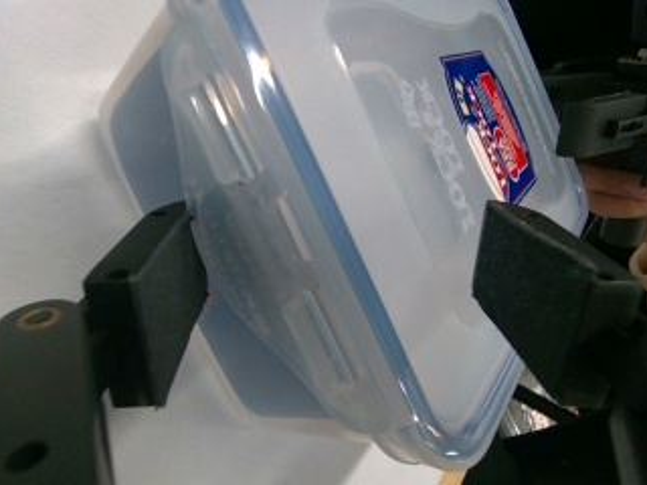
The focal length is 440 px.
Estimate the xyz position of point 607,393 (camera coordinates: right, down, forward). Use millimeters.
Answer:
(50, 26, 77)

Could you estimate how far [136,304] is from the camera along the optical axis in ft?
0.226

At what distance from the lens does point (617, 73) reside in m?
0.260

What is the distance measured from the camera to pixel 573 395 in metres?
0.079

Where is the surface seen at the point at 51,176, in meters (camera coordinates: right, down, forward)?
(-0.072, -0.017, 0.114)

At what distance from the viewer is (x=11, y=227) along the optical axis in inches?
4.11

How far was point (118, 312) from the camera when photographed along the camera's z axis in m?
0.069

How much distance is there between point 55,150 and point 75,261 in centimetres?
3.2

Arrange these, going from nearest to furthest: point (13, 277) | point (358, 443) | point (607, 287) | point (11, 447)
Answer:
point (11, 447) < point (607, 287) < point (13, 277) < point (358, 443)

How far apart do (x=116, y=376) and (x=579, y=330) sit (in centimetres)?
7.8

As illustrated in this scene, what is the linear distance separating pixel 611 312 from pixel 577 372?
0.013 m

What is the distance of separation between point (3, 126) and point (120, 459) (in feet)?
0.292

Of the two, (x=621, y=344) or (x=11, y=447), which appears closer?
(x=11, y=447)

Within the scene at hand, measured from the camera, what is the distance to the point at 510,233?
0.095 m

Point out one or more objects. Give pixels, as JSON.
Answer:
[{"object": "food container", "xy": [358, 182]}]

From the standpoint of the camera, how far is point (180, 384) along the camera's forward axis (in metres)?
0.119

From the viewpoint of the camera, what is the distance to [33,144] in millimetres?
113

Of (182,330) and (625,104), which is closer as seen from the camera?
(182,330)
